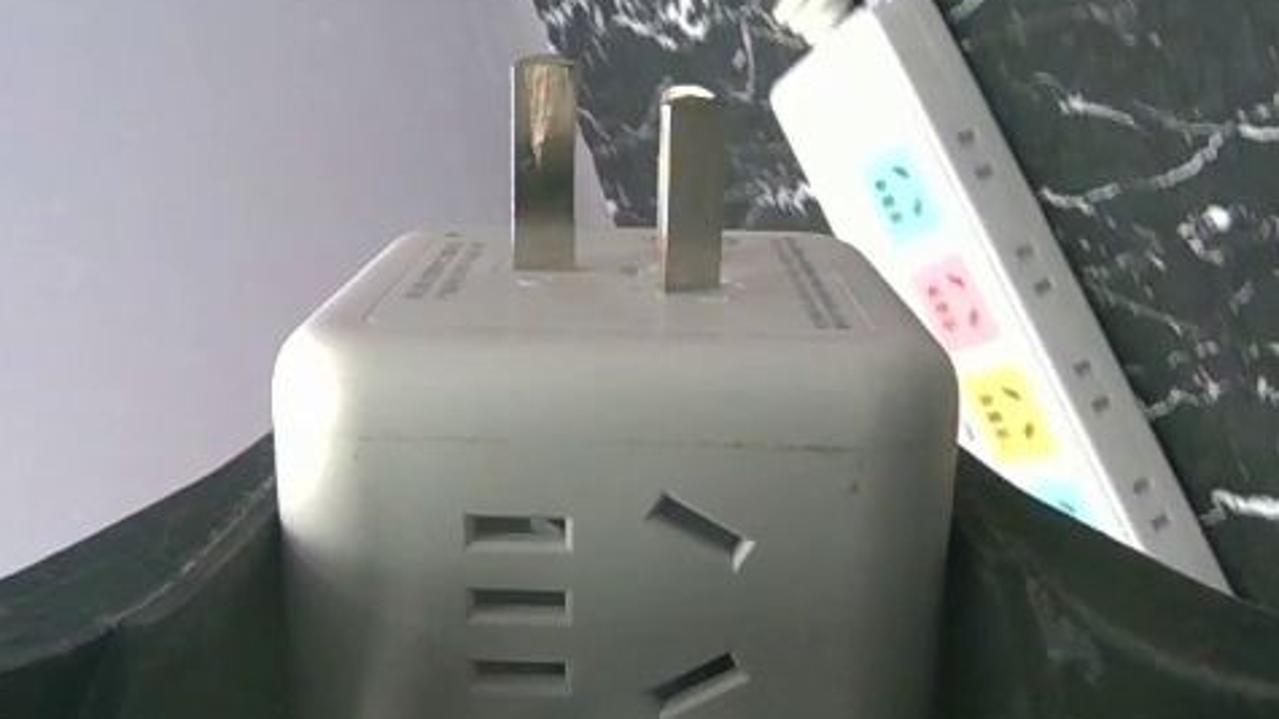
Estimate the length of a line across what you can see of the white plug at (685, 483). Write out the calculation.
True span ≈ 5.7 cm
Edge pixels: (281, 483), (951, 483)
Span in the image = 951 - 281 = 670 px
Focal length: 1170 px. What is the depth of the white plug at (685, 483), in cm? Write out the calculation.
Depth = focal length · true span / span in the image = 1170 · 5.7 / 670 = 10.0 cm
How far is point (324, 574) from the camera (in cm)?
9.8
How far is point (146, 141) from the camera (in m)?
0.612
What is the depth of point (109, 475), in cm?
59.8
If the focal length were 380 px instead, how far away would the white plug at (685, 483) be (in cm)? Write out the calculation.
Depth = focal length · true span / span in the image = 380 · 5.7 / 670 = 3.2 cm
